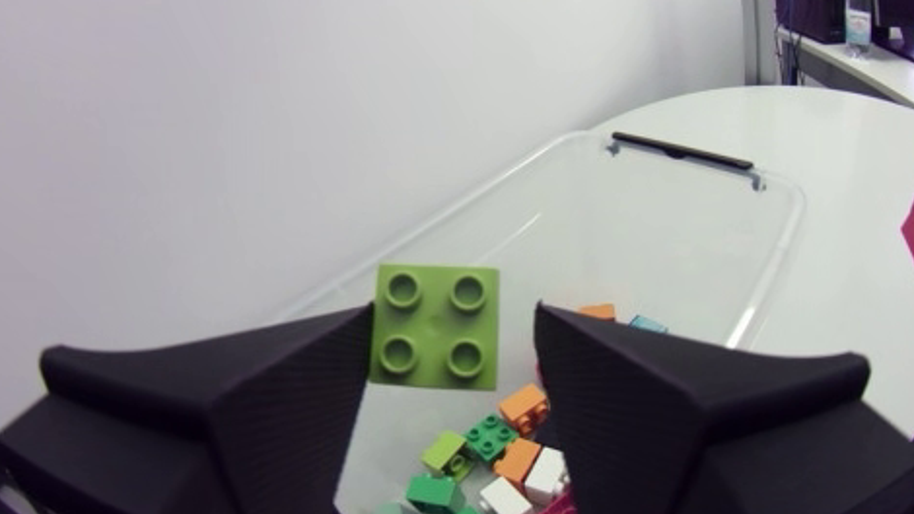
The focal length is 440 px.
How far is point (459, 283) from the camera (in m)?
0.104
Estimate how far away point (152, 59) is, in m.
0.337
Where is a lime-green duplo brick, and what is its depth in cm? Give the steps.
Location: (436, 328)
Edge pixels: (432, 388), (437, 267)
Size in the image = sqrt((437 - 432)**2 + (388 - 267)**2) = 121 px
Physical size ~ 2.8 cm
Depth = focal length * physical size / size in the image = 440 * 2.8 / 121 = 10.2 cm
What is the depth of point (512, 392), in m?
0.328
